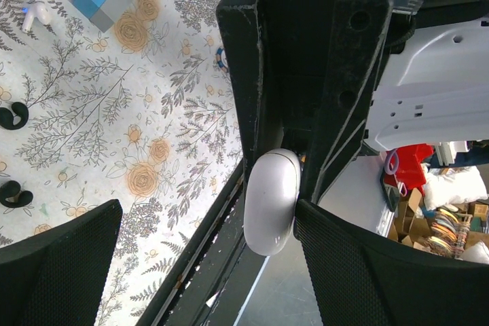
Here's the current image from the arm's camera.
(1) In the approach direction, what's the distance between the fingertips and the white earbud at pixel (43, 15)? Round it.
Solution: 21 cm
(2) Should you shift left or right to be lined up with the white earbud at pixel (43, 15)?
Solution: left
